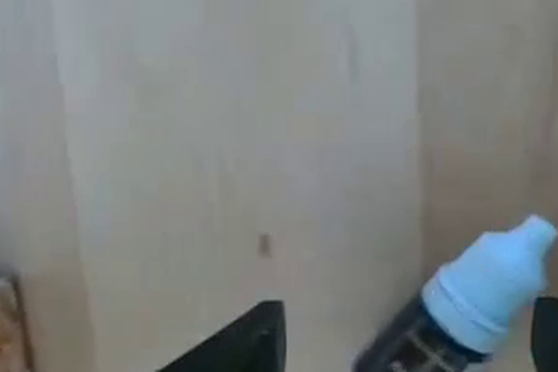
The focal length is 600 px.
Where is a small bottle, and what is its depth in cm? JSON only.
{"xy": [446, 332], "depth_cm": 11.1}
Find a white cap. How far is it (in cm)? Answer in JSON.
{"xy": [479, 291], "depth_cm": 10.9}
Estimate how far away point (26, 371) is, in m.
0.170
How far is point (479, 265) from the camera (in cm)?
11.0
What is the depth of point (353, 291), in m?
0.133
